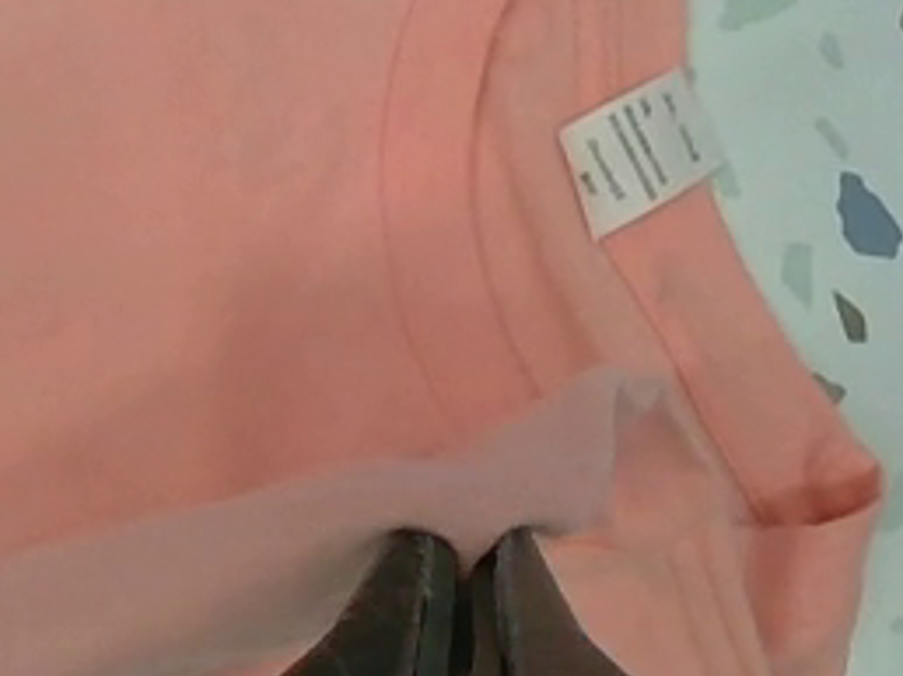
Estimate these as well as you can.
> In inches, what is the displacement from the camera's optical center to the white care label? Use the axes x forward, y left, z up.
(11.9, -1.4, 2.1)
